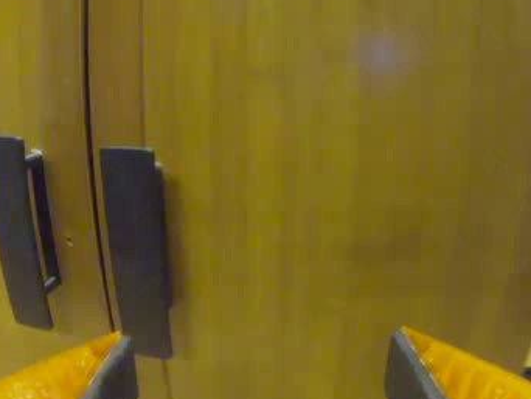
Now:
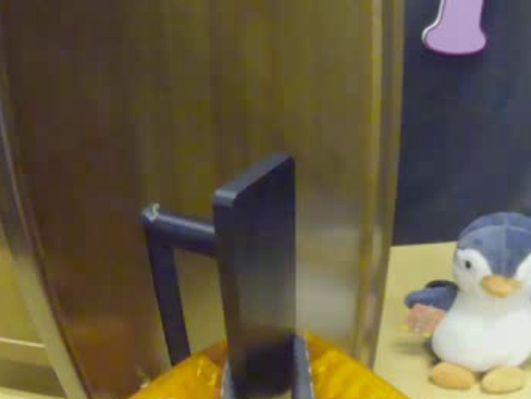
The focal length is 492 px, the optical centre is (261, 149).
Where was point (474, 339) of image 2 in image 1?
out of view
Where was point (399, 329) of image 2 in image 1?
out of view
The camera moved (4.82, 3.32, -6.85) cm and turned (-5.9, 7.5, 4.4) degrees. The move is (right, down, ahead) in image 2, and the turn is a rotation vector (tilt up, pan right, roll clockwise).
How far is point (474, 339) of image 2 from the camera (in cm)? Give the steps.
In image 1: out of view, so can't triangulate
Estimated depth ~ 45.6 cm
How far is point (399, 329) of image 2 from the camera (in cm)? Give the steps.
In image 1: out of view, so can't triangulate
Estimated depth ~ 57.6 cm
